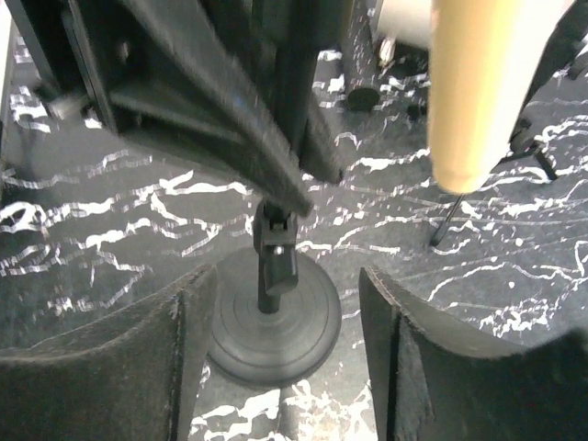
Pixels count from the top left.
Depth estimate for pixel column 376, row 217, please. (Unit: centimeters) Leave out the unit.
36.9
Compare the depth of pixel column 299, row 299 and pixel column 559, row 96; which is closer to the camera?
pixel column 299, row 299
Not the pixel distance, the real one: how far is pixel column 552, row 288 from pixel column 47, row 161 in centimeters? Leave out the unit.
47.4
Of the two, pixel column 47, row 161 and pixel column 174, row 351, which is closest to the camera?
pixel column 174, row 351
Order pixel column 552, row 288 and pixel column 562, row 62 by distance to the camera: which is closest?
pixel column 562, row 62
